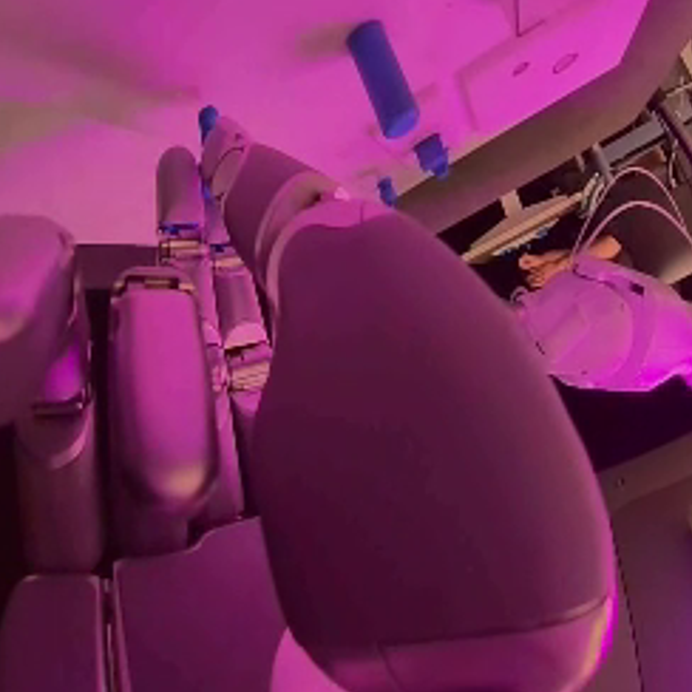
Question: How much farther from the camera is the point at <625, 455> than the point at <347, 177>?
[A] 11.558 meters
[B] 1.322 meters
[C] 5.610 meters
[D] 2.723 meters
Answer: [D] 2.723 meters

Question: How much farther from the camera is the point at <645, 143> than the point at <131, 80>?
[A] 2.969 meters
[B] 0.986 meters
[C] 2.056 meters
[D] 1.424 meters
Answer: [B] 0.986 meters

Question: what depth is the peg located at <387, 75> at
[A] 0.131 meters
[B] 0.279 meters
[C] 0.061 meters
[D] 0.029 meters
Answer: [A] 0.131 meters

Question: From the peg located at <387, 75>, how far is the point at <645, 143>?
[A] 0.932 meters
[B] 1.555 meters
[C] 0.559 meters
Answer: [B] 1.555 meters

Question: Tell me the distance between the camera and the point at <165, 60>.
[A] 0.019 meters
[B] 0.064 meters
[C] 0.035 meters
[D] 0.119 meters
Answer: [D] 0.119 meters

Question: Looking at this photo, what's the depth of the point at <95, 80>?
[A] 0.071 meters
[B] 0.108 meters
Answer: [B] 0.108 meters

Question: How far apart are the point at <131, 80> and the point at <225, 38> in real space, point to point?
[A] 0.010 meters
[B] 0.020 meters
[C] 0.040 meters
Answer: [C] 0.040 meters

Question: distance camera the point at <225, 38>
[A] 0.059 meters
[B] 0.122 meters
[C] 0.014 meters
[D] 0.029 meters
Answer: [B] 0.122 meters

